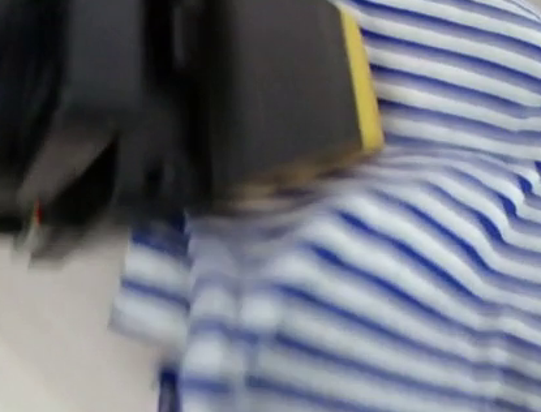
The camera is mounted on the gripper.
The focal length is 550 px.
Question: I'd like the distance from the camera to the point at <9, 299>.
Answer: 15.0 cm

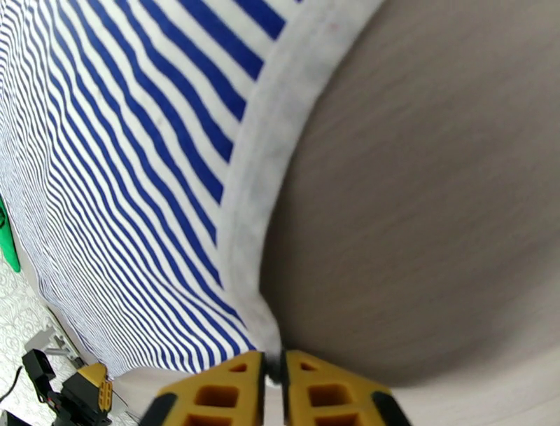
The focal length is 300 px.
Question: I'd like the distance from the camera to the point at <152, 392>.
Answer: 22.4 cm

